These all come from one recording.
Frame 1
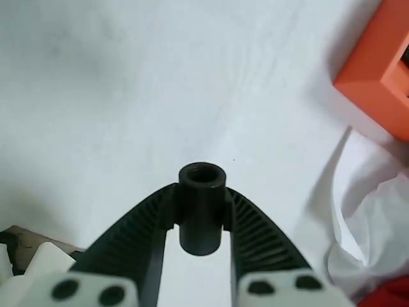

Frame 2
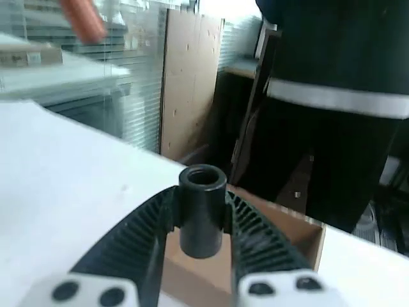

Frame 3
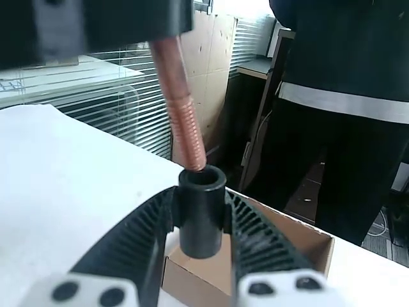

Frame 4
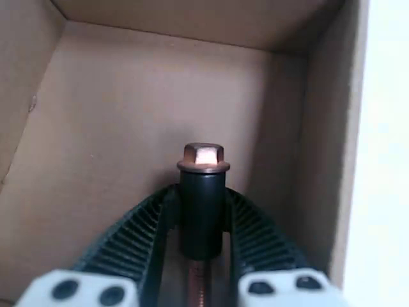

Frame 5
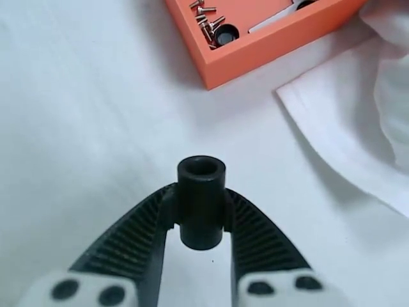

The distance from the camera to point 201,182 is twelve centimetres.
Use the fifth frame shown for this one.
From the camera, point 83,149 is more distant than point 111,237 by ten centimetres.
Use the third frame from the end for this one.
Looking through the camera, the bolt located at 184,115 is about ten centimetres away.
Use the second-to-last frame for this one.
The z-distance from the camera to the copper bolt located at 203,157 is twelve centimetres.
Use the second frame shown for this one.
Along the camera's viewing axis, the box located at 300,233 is thirty-seven centimetres out.
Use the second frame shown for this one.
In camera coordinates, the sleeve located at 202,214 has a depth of twelve centimetres.
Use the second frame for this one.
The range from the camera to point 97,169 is forty-seven centimetres.
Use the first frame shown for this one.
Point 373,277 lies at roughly twenty-six centimetres from the camera.
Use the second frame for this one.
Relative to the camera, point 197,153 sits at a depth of one hundred forty-eight centimetres.
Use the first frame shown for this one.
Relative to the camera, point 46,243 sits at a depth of twenty centimetres.
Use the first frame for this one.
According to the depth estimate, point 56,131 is twenty centimetres from the camera.
